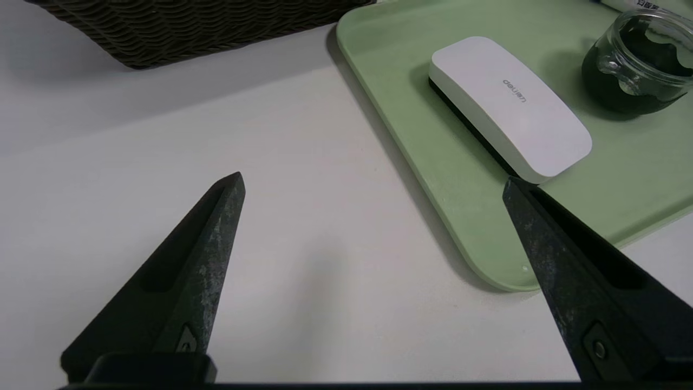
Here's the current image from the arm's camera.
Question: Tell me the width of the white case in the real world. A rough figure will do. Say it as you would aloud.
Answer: six centimetres

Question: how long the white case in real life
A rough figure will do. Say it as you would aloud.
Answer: thirteen centimetres

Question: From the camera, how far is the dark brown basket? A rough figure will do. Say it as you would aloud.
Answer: twenty-five centimetres

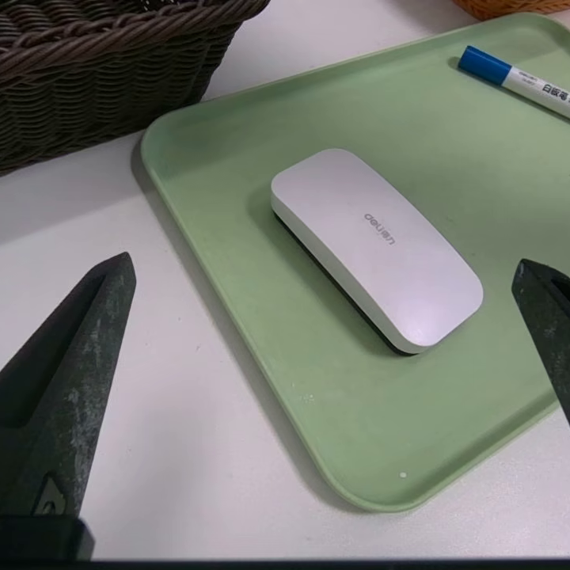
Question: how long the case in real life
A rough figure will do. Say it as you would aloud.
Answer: thirteen centimetres

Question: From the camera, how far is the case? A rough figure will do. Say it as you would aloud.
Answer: twenty-seven centimetres

